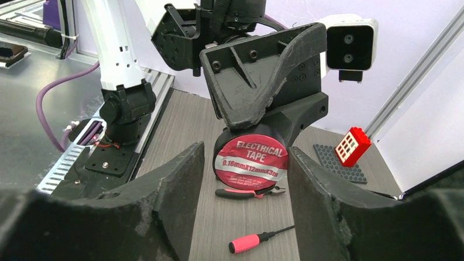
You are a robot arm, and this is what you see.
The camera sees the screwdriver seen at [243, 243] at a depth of 44 cm.
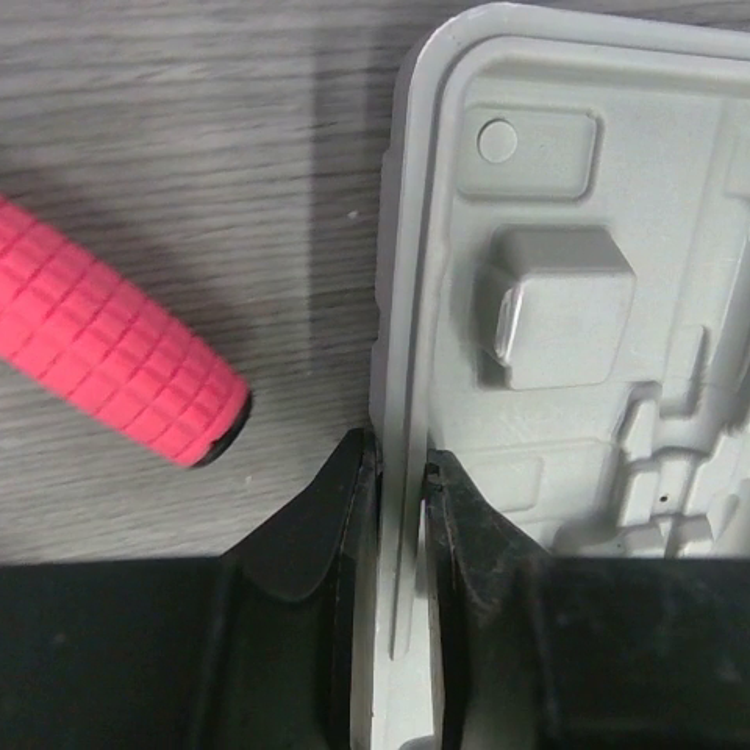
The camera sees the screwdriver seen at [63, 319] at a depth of 10 cm.
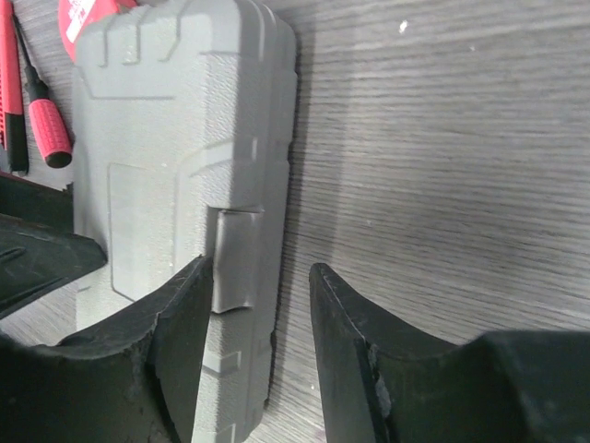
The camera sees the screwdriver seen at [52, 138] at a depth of 29 cm.
